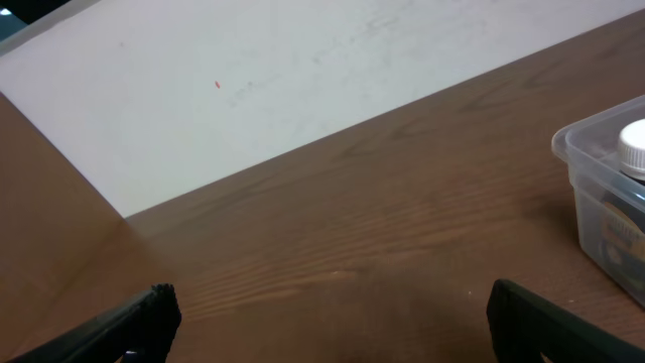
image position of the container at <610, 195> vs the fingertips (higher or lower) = higher
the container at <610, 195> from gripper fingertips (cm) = 19
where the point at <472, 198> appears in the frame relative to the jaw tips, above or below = above
